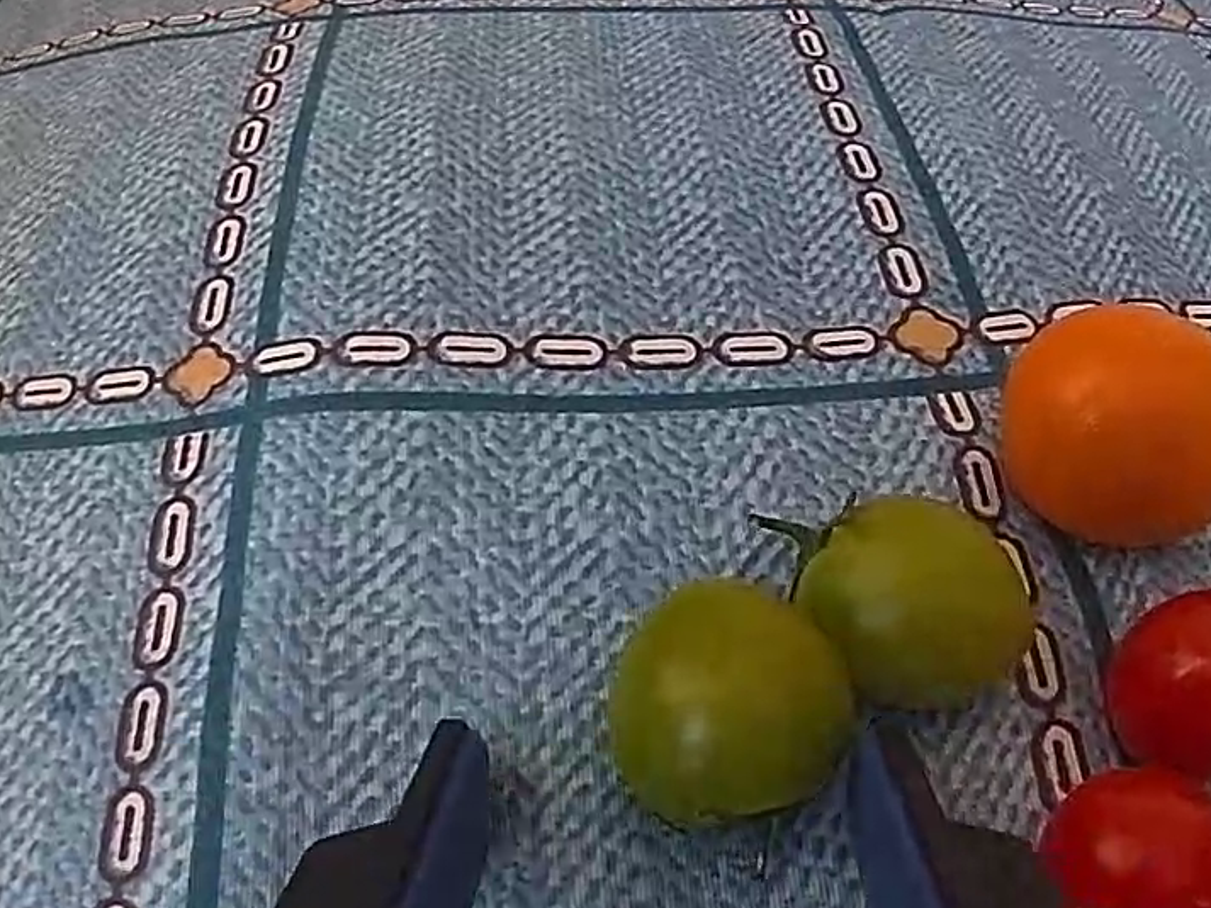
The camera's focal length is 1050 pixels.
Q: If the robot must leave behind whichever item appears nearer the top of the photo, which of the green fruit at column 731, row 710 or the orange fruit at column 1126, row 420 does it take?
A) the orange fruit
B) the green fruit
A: B
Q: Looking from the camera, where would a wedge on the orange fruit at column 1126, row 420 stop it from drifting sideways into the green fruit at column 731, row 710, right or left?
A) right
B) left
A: B
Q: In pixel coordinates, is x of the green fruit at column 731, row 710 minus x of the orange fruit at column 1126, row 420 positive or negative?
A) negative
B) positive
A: A
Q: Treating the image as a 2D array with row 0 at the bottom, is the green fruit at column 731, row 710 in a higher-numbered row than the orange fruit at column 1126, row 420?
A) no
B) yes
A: A
